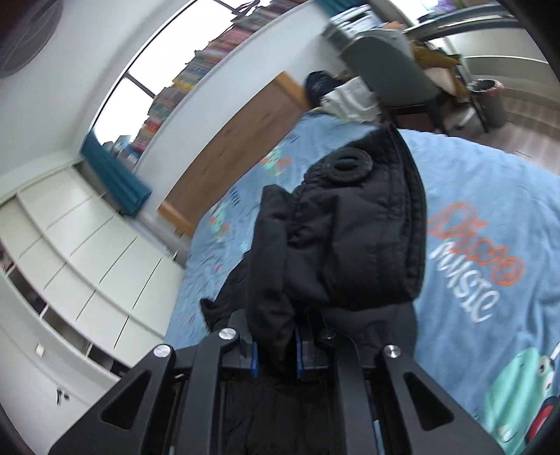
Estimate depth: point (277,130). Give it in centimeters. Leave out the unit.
140.3

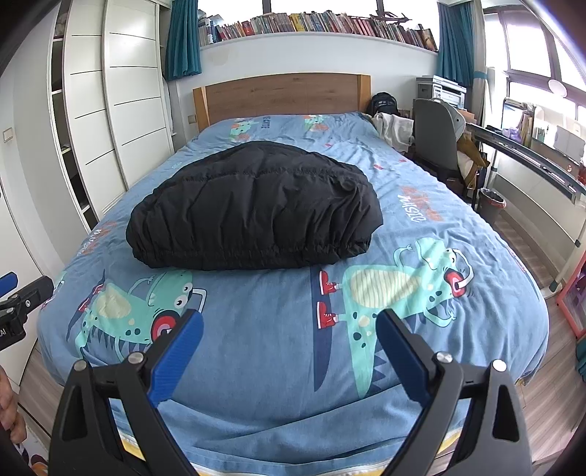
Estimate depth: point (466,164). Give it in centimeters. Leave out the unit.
99.5

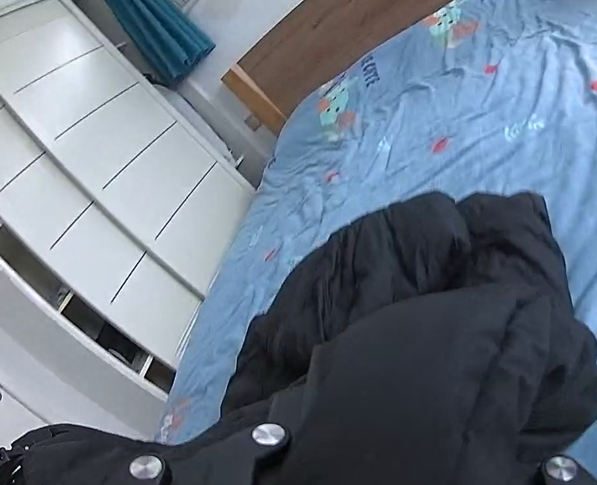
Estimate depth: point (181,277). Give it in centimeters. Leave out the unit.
153.8

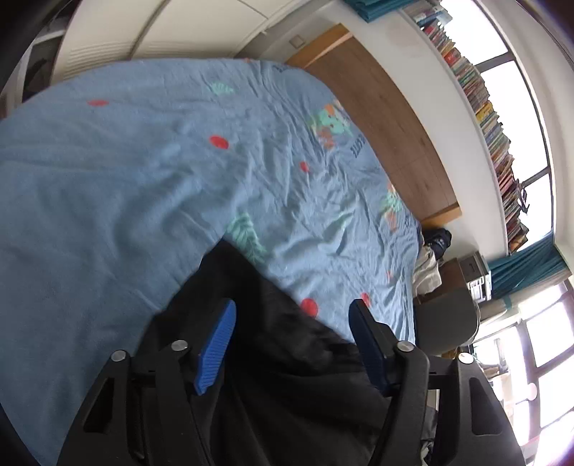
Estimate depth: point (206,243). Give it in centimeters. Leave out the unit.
26.8

